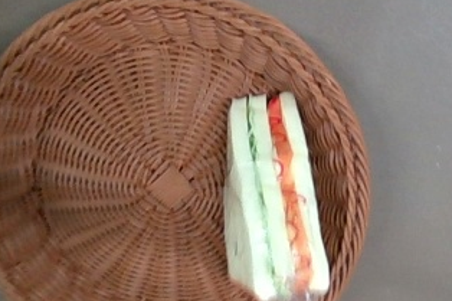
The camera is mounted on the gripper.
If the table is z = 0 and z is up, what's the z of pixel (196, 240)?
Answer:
Its height is 0.020 m.
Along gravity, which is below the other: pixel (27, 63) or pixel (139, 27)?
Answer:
It's pixel (139, 27).
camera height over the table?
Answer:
The camera is at 0.434 m.
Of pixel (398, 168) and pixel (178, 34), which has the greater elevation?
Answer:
Pixel (178, 34) is higher.
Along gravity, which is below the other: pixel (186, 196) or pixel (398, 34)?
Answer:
It's pixel (398, 34).
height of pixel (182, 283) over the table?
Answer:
It's 0.016 m up.
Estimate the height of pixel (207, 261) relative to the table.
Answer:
It's 0.020 m up.
